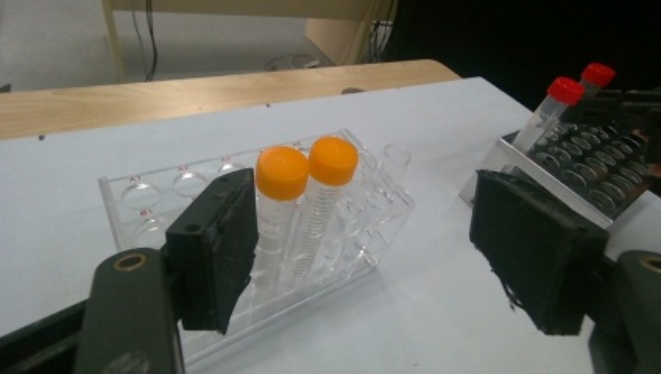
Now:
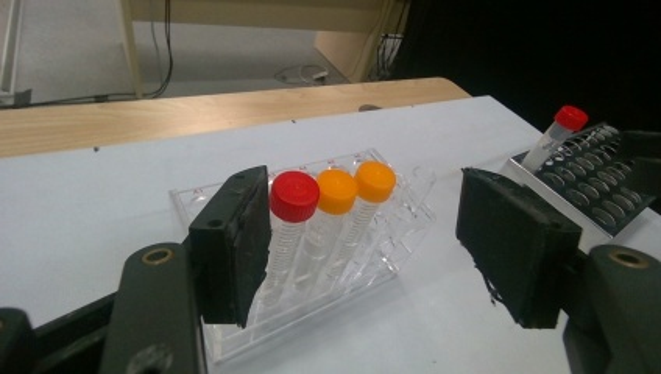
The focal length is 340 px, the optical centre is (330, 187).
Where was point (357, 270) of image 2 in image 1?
[328, 264]
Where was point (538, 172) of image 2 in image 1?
[531, 152]
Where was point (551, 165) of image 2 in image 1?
[544, 145]
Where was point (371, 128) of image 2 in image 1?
[353, 111]
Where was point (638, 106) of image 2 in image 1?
[635, 87]
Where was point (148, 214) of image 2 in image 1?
[97, 207]
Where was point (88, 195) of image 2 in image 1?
[26, 188]
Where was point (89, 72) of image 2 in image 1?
[71, 65]
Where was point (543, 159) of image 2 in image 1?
[535, 138]
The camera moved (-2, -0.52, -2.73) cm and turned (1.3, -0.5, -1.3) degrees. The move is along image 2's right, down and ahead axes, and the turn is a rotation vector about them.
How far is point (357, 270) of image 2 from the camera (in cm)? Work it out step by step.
Same point in image 1: (328, 264)
Lens distortion: small
Without the rotation = (328, 264) rotated by (-1.3, 0.5, 1.3) degrees = (329, 272)
Disparity in x = 329 - 357 = -28 px
Pixels from centre = 329 - 330 = -1 px
Depth = (focal length * move right - pixels from centre * move ahead) / disparity = (340 * (-2) - (-1) * (-2.73)) / (-28) = (-680 - 2.73) / (-28) = -682.73 / (-28) = 24.4 cm
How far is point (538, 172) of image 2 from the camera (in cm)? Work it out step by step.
Same point in image 1: (531, 152)
Lens distortion: small
Without the rotation = (531, 152) rotated by (-1.3, 0.5, 1.3) degrees = (535, 164)
Disparity in y = 164 - 172 = -8 px, too small to triangulate
Depth by eye ~ 30.8 cm
